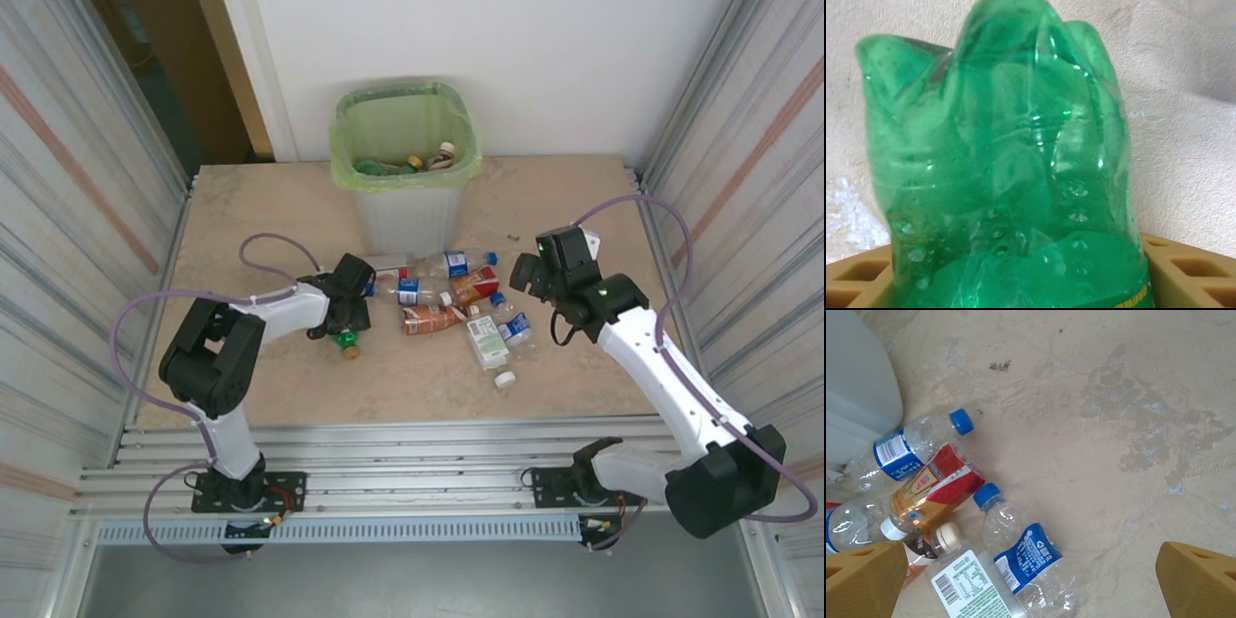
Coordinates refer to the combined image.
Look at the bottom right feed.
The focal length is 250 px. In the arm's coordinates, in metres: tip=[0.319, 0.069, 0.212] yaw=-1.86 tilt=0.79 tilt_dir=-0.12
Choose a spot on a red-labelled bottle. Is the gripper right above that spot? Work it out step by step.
Red-labelled bottle: pixel (934, 486)
Where the gripper would land: (1063, 545)
Offset right in the picture ≈ -0.128 m
Offset up in the picture ≈ 0.059 m
Picture right, in the arm's axes = (cos(yaw), sin(yaw)) = (cos(-1.86), sin(-1.86)) = (-0.285, -0.958)
Picture up, in the arm's axes = (-sin(yaw), cos(yaw)) = (0.958, -0.285)
Move = offset right × picture right + offset up × picture up = -0.128 × (-0.285, -0.958) + 0.059 × (0.958, -0.285) = (0.093, 0.106) m
Goal = tip + move = (0.319, 0.069) + (0.093, 0.106) = (0.412, 0.175) m
Length of the move = √(0.093² + 0.106²) = 0.141 m
Lined up (within 0.02 m)? 0.141 ≥ 0.02, so no
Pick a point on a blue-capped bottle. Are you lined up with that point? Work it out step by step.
Blue-capped bottle: pixel (1018, 547)
Where the gripper would land: (1063, 545)
Offset right in the picture ≈ -0.042 m
Offset up in the picture ≈ -0.002 m
Picture right, in the arm's axes = (cos(yaw), sin(yaw)) = (cos(-1.86), sin(-1.86)) = (-0.285, -0.958)
Picture up, in the arm's axes = (-sin(yaw), cos(yaw)) = (0.958, -0.285)
Move = offset right × picture right + offset up × picture up = -0.042 × (-0.285, -0.958) + (-0.002) × (0.958, -0.285) = (0.010, 0.041) m
Goal = tip + move = (0.319, 0.069) + (0.010, 0.041) = (0.329, 0.110) m
Length of the move = √(0.010² + 0.041²) = 0.042 m
Lined up (within 0.02 m)? 0.042 ≥ 0.02, so no
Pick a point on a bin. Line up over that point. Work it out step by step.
Bin: pixel (852, 387)
Where the gripper would land: (1063, 545)
Offset right in the picture ≈ -0.205 m
Offset up in the picture ≈ 0.155 m
Picture right, in the arm's axes = (cos(yaw), sin(yaw)) = (cos(-1.86), sin(-1.86)) = (-0.285, -0.958)
Picture up, in the arm's axes = (-sin(yaw), cos(yaw)) = (0.958, -0.285)
Move = offset right × picture right + offset up × picture up = -0.205 × (-0.285, -0.958) + 0.155 × (0.958, -0.285) = (0.207, 0.152) m
Goal = tip + move = (0.319, 0.069) + (0.207, 0.152) = (0.526, 0.221) m
Length of the move = √(0.207² + 0.152²) = 0.257 m
Lined up to begin with (within 0.02 m)? 0.257 ≥ 0.02, so no
